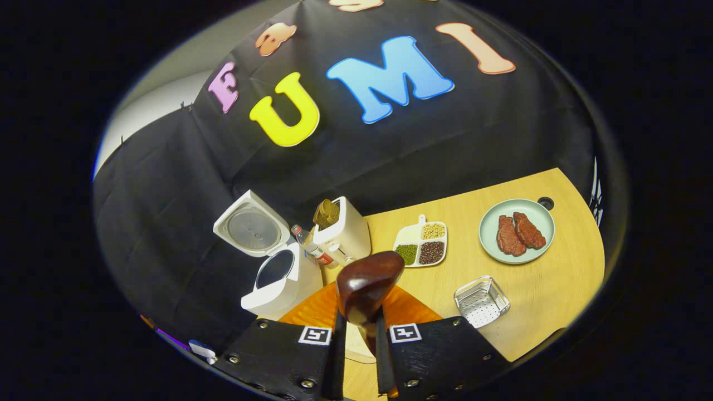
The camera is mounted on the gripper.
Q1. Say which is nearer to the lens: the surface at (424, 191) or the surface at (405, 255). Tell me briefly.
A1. the surface at (405, 255)

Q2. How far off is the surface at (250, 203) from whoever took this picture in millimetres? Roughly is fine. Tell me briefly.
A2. It's about 469 mm away.

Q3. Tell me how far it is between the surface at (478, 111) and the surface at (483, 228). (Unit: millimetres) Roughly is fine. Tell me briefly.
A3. Close to 398 mm.

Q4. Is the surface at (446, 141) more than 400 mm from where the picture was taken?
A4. yes

